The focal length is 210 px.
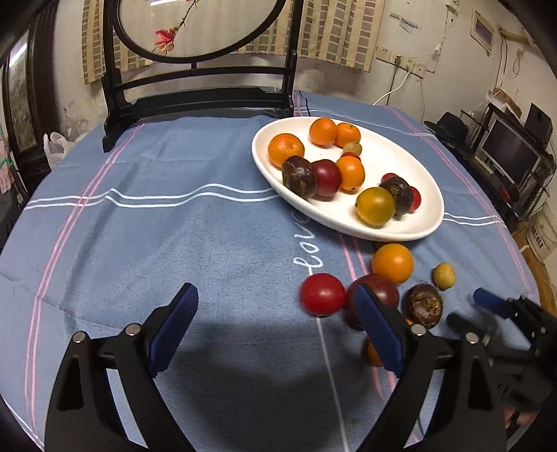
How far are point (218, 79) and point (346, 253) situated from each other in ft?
3.427

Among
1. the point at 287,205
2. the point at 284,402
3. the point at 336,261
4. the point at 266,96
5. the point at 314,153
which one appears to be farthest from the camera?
the point at 266,96

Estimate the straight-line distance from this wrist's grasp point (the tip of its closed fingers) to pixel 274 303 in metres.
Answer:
0.030

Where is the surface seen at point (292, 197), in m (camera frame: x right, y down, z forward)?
(0.014, -0.026, 0.175)

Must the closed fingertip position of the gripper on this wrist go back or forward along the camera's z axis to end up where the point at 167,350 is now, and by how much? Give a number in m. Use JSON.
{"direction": "back", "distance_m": 0.061}

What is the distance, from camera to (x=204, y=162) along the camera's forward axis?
262 millimetres

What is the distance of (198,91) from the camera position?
0.315 meters

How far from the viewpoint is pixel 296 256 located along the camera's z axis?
180 millimetres

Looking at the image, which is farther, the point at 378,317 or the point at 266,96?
the point at 266,96

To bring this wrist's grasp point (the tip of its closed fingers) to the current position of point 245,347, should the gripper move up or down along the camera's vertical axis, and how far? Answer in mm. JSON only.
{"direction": "down", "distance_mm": 46}

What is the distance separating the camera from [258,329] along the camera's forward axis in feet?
0.454

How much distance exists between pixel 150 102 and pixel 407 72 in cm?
124.5

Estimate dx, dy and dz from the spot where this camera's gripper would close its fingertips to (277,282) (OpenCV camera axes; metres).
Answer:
(0.002, 0.007, 0.033)

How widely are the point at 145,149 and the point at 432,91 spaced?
1.463 meters

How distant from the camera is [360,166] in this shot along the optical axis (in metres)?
0.222

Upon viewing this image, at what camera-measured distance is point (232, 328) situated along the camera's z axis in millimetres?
136

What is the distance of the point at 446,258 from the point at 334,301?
17.3 centimetres

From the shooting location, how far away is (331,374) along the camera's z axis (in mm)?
120

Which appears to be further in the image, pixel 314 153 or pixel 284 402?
pixel 314 153

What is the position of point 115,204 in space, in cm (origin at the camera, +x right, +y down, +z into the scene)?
(-18.4, -2.8, 19.4)

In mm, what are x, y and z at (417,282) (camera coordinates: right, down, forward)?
(138, 53, 171)

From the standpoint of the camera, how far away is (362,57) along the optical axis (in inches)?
26.06

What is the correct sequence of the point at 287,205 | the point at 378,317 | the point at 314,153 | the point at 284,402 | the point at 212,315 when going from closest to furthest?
the point at 378,317
the point at 284,402
the point at 212,315
the point at 287,205
the point at 314,153

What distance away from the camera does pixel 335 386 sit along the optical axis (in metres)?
0.113

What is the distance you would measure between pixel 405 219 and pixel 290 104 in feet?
0.843

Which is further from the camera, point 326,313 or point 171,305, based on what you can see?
point 326,313
